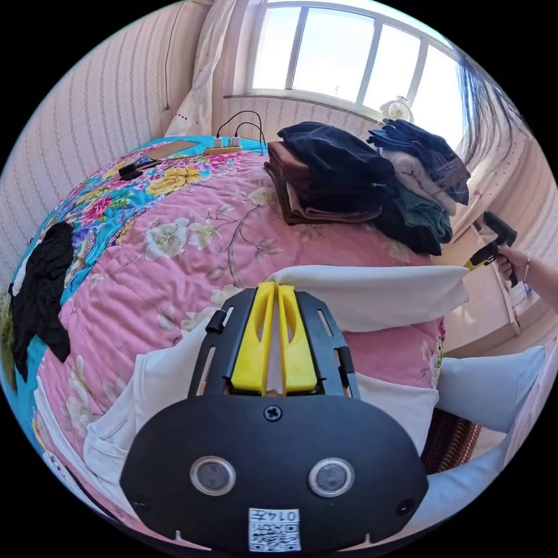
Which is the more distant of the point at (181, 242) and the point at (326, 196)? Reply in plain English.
The point at (326, 196).
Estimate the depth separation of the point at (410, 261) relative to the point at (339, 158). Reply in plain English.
Roughly 3.8 in.
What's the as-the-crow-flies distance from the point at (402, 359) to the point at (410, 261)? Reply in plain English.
About 13.3 in apart.
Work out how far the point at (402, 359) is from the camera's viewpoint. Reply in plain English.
It's about 10.4 in away.
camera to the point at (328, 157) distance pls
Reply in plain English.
Roughly 14.0 in from the viewpoint.
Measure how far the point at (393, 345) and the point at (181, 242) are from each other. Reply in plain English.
It's about 20.7 in.
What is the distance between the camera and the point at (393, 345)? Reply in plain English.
Close to 11.2 in.
